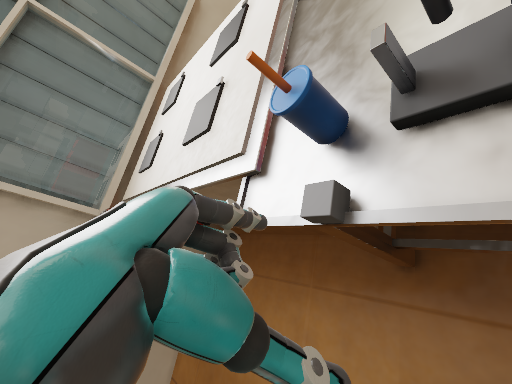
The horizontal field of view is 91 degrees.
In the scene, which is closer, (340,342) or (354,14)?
(354,14)

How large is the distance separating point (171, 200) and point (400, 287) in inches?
47.86

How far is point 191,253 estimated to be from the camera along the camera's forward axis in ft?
0.201

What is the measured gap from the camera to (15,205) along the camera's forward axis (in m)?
1.566

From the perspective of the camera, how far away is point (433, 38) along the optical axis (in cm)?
40.9

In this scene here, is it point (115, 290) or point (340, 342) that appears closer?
point (115, 290)

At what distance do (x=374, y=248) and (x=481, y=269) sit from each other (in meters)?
0.399

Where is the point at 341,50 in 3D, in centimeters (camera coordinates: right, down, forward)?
(19.7, -32.6, 57.8)

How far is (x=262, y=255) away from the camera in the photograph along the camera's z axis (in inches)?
68.58

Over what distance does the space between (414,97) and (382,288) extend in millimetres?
971

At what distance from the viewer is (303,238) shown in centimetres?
152.3

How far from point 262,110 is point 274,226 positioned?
1.137ft

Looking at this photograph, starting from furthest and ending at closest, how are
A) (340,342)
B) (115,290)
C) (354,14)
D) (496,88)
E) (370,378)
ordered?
(340,342) → (370,378) → (354,14) → (496,88) → (115,290)

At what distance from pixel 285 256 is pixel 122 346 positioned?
159.6 cm

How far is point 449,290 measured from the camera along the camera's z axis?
36.22 inches

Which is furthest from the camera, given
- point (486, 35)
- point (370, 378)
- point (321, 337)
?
point (321, 337)

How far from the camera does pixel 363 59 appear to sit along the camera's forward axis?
51.3 centimetres

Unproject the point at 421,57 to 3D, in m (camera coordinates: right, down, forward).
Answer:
(0.249, -0.202, 0.378)

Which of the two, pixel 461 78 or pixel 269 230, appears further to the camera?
pixel 269 230

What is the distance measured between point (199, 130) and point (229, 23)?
632mm

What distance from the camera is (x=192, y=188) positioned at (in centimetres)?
88.0

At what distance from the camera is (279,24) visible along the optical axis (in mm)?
825

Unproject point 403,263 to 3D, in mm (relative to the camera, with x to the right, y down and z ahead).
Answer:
(584, 283, 994)
